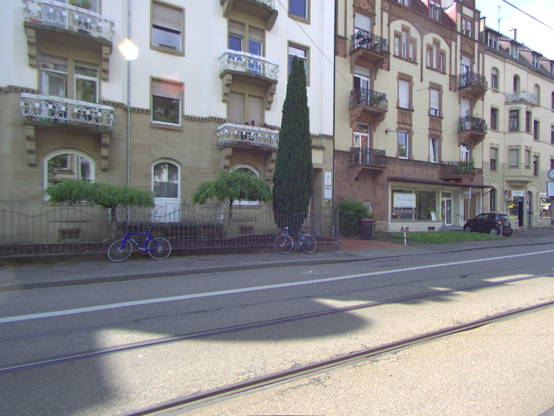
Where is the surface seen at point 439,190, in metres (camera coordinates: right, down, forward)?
(12.71, -1.29, 26.40)

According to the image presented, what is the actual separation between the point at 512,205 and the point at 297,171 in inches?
1119

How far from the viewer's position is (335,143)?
21.3 metres

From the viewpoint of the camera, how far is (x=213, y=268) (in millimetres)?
8902

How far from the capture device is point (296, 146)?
13273 mm

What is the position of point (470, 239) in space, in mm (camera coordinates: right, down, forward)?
(10247, 1582, 17828)

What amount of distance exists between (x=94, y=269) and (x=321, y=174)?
14.6 metres

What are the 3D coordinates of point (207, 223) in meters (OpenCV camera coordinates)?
(-2.96, 0.65, 14.59)

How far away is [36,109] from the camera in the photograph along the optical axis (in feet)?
44.4

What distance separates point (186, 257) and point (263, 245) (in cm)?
296

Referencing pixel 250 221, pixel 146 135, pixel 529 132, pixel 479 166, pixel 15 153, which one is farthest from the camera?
pixel 529 132

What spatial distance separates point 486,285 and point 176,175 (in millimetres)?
13867

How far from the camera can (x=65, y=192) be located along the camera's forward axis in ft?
34.7

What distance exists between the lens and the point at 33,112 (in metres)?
12.7

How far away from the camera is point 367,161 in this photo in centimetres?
2288

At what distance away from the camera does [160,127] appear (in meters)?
16.2

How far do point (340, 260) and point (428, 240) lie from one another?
8095 mm

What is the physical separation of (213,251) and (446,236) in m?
12.8

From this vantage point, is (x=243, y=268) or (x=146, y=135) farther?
(x=146, y=135)

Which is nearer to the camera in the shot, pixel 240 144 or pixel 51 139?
pixel 51 139

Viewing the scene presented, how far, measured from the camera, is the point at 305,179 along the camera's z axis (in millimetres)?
13537

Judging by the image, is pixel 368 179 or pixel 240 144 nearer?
pixel 240 144

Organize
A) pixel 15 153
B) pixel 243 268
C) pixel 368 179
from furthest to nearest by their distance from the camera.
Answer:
pixel 368 179 > pixel 15 153 > pixel 243 268
